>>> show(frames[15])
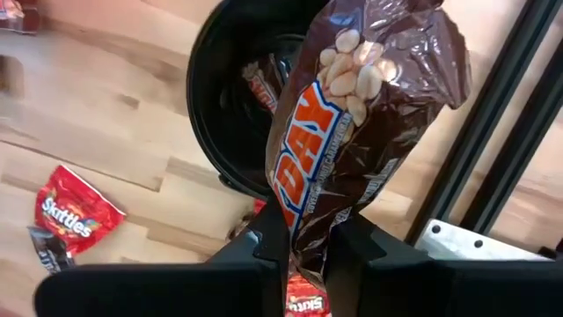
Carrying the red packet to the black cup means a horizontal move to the right in the frame.
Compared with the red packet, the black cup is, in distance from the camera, closer.
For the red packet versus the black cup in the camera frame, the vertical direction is down.
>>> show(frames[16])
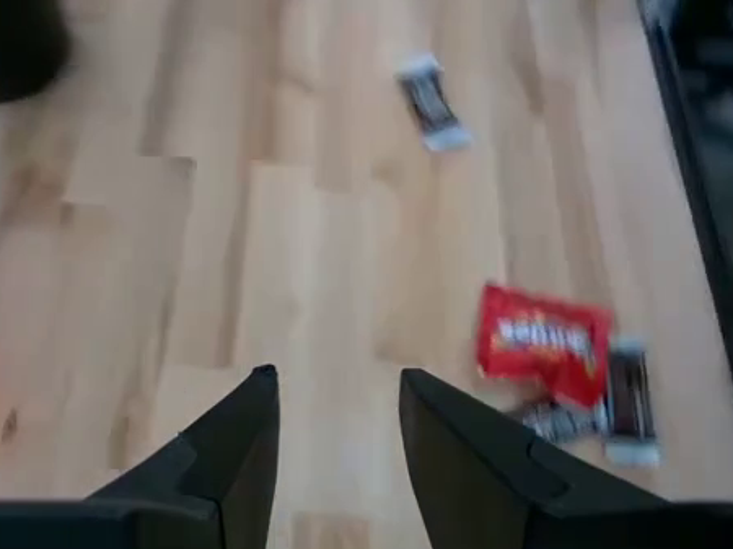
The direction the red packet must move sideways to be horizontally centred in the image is left.
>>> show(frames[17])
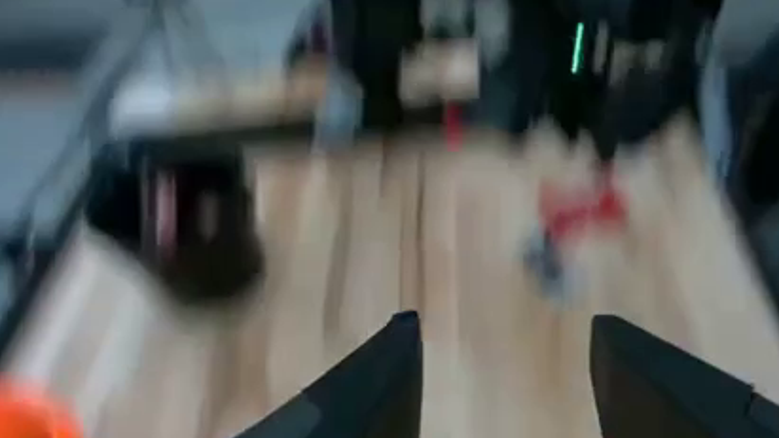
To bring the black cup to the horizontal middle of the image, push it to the right.
